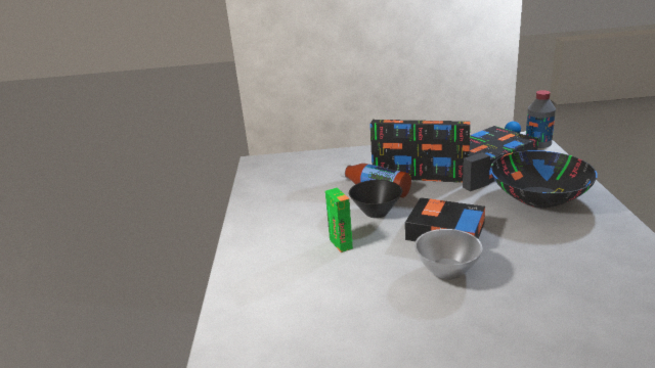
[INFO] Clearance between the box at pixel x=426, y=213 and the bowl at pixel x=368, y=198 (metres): 0.034 m
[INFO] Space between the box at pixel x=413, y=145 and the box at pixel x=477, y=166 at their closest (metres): 0.011 m
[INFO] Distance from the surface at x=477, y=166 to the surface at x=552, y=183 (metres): 0.154 m
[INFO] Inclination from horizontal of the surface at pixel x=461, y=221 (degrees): 0°
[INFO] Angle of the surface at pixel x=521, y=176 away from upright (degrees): 49°
